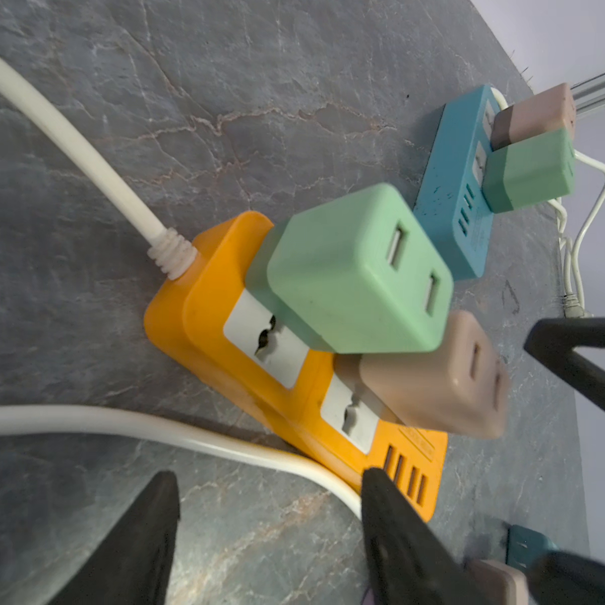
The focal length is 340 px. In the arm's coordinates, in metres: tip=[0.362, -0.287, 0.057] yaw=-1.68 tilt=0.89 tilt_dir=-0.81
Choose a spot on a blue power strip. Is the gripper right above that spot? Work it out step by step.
Blue power strip: at (454, 215)
Going straight down, the gripper lands at: (191, 461)
Error right in the image ~ 0.156 m
Error up in the image ~ 0.116 m
Image right, in the arm's axes = (cos(yaw), sin(yaw)) = (cos(-1.68), sin(-1.68)) = (-0.109, -0.994)
Image up, in the arm's axes = (-sin(yaw), cos(yaw)) = (0.994, -0.109)
Move = error right * image right + error up * image up = 0.156 * (-0.109, -0.994) + 0.116 * (0.994, -0.109) = (0.098, -0.168) m
Goal = tip + move = (0.362, -0.287) + (0.098, -0.168) = (0.460, -0.455) m
Length of the move = sqrt(0.098**2 + (-0.168)**2) = 0.194 m
Lined up (within 0.02 m)? 0.194 >= 0.02, so no
